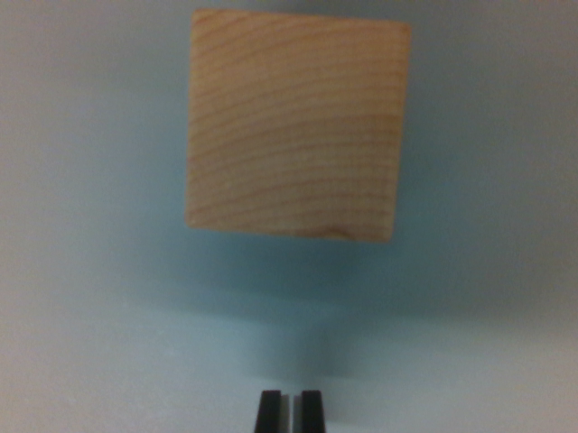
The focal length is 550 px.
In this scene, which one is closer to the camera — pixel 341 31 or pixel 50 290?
pixel 341 31

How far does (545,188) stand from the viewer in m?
0.15

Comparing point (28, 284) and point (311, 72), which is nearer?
point (311, 72)

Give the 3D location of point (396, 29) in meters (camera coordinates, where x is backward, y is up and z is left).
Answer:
(-0.109, 0.038, -0.020)

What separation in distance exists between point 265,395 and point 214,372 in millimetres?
23

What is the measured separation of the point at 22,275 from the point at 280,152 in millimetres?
93

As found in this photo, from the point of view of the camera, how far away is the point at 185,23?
0.15m

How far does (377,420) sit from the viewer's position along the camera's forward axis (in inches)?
6.40

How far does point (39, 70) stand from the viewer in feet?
0.50

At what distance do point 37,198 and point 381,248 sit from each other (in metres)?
0.10

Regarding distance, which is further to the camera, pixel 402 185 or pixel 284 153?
pixel 402 185

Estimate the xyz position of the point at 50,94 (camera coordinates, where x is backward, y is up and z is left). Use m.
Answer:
(-0.153, 0.035, 0.067)

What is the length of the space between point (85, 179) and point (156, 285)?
36 mm

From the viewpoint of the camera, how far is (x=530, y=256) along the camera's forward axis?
0.16m

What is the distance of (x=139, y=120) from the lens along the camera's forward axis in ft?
0.50

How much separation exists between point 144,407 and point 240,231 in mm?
79

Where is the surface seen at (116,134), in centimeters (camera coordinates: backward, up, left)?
(-15.4, 2.4, 4.9)

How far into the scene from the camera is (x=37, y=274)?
15.8cm

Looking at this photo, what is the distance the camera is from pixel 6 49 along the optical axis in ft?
0.50

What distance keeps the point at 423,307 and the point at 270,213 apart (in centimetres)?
6.7

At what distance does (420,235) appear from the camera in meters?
0.16
